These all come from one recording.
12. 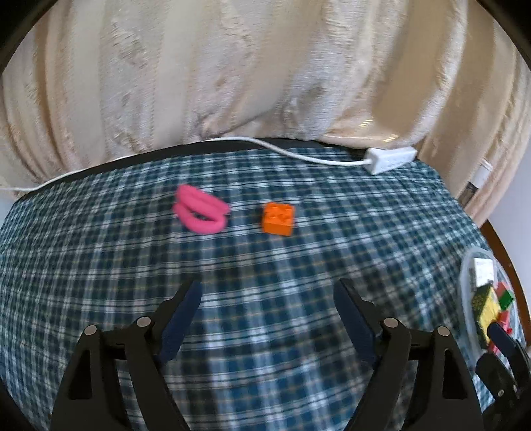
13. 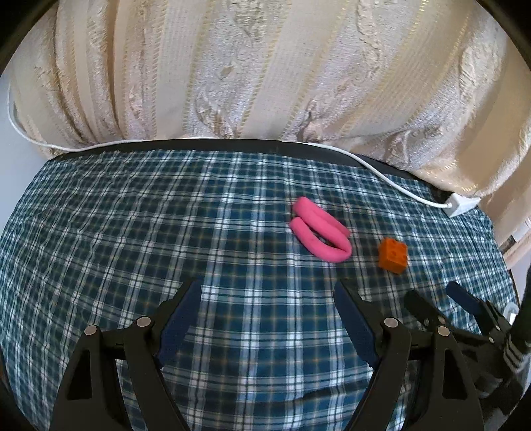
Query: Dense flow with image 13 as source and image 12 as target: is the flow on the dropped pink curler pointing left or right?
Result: left
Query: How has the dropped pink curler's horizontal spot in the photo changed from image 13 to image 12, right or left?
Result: left
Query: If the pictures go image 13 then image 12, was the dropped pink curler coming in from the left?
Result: no
